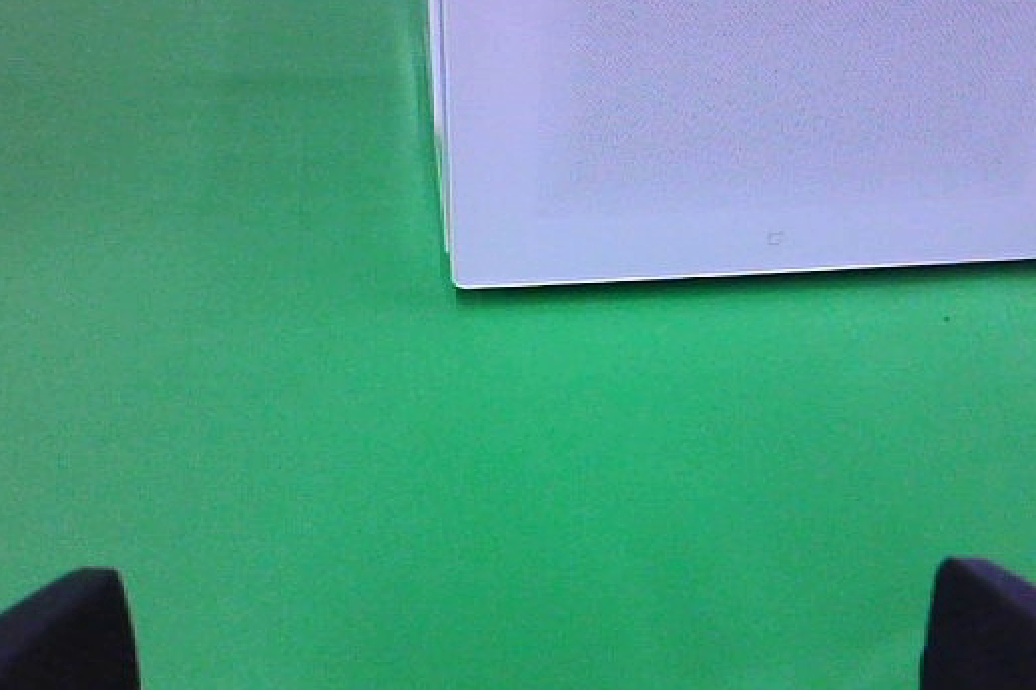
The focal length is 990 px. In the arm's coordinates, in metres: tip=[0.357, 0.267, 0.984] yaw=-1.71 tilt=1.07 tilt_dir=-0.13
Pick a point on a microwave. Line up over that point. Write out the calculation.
Microwave: pixel (661, 109)
Where the gripper would land: below the picture
Error right in the picture ≈ 0.060 m
Error up in the picture ≈ 0.322 m
Picture right, in the arm's axes = (cos(yaw), sin(yaw)) = (cos(-1.71), sin(-1.71)) = (-0.139, -0.990)
Picture up, in the arm's axes = (-sin(yaw), cos(yaw)) = (0.990, -0.139)
Move = error right × picture right + error up × picture up = 0.060 × (-0.139, -0.990) + 0.322 × (0.990, -0.139) = (0.310, -0.104) m
New position = tip + move = (0.357, 0.267) + (0.310, -0.104) = (0.667, 0.163) m
Length of the move = √(0.310² + (-0.104)²) = 0.327 m
Lined up before moving (within 0.02 m)? 0.327 ≥ 0.02, so no
